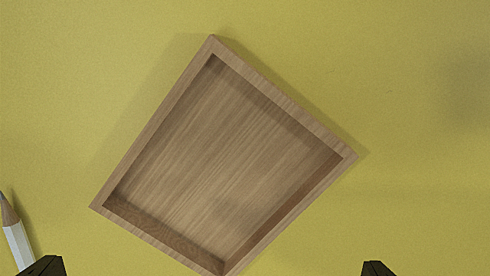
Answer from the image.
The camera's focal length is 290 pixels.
How far forward until the jaws are level with the pencil?
=> 63 millimetres
What is the current distance between the fingertips and the tray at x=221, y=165?
=> 67 millimetres
For the pencil, what's the left/right correction for the gripper?
=> 129 millimetres left
Report the depth value at the surface at x=236, y=263.
=> 174 millimetres
Relative to the gripper, how far over to the left or right is the surface at x=275, y=240?
=> 31 millimetres right
